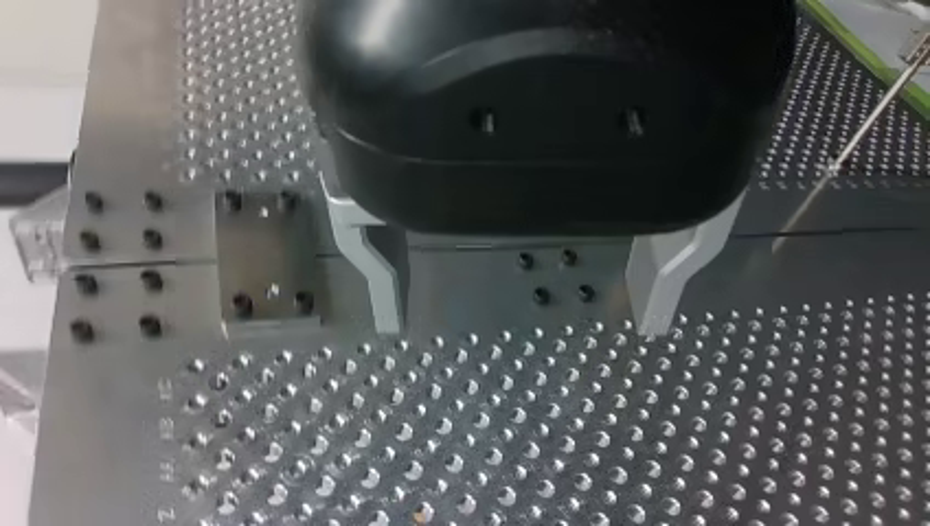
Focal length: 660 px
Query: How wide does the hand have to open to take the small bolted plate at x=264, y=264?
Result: About 2.0 in
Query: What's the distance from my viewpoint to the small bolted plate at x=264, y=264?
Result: About 14.4 in
